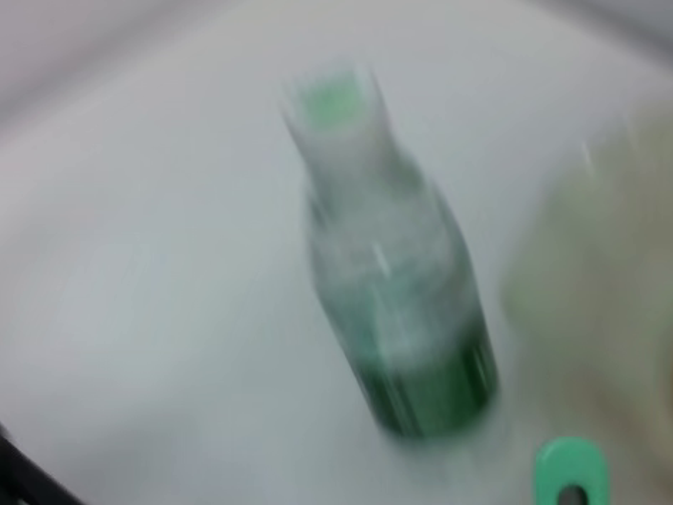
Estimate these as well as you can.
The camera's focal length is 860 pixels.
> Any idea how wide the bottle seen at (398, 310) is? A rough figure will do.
approx. 6 cm
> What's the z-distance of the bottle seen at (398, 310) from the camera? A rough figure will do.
approx. 31 cm
